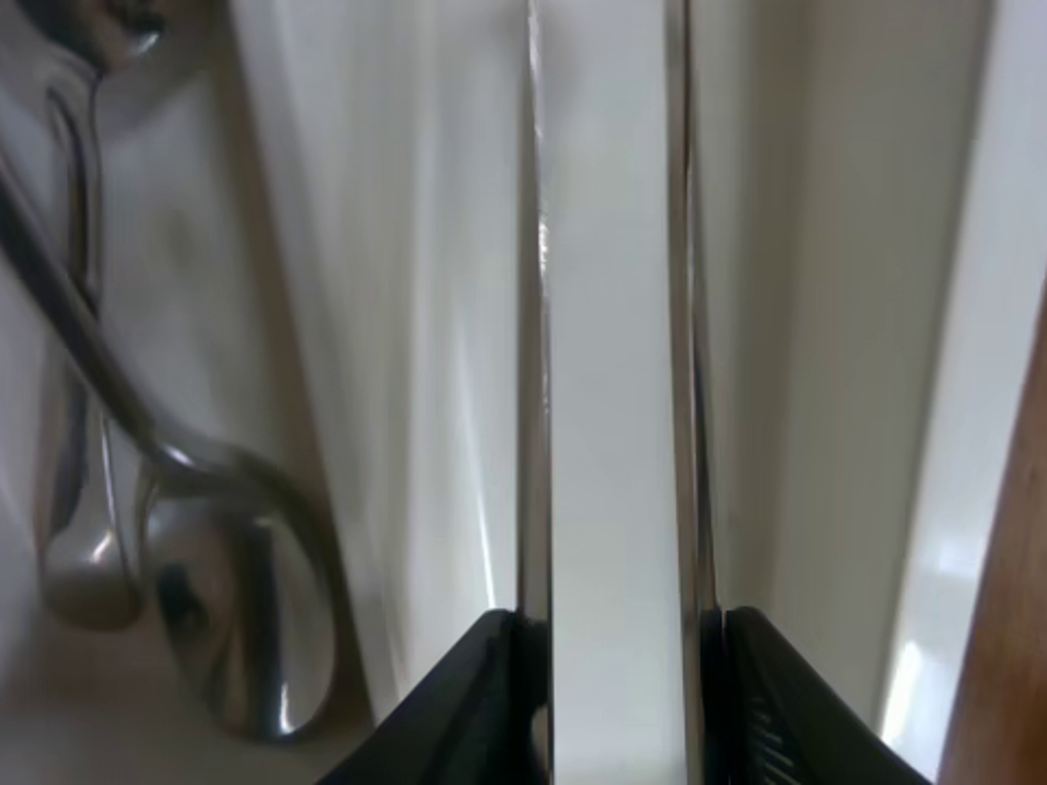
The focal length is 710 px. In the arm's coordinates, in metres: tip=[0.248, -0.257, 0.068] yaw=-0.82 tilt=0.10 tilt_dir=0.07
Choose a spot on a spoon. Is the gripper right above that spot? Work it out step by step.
Spoon: pixel (230, 552)
Spot straight below the gripper: (604, 420)
Error right in the picture: about -0.088 m
Error up in the picture: about -0.030 m
Picture right, in the arm's axes = (cos(yaw), sin(yaw)) = (cos(-0.82), sin(-0.82)) = (0.682, -0.731)
Picture up, in the arm's axes = (-sin(yaw), cos(yaw)) = (0.731, 0.682)
Move = error right * picture right + error up * picture up = -0.088 * (0.682, -0.731) + (-0.030) * (0.731, 0.682) = (-0.082, 0.044) m
New position = tip + move = (0.248, -0.257) + (-0.082, 0.044) = (0.166, -0.213) m
Length of the move = sqrt((-0.082)^2 + 0.044^2) = 0.093 m
Lined up (within 0.02 m)? 0.093 >= 0.02, so no
